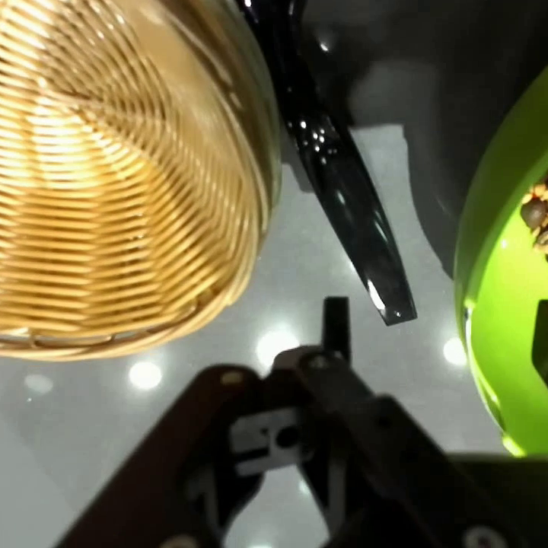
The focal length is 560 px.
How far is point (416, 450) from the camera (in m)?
0.088
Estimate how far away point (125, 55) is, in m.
0.187
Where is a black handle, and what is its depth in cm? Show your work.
Pixel: (353, 212)
Edges: (304, 168), (356, 147)
Size in the image = sqrt((356 - 304)^2 + (168 - 147)^2) = 56 px
Actual size ≈ 2.2 cm
Depth = focal length * actual size / size in the image = 560 * 2.2 / 56 = 22.0 cm
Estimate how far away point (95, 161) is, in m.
0.214
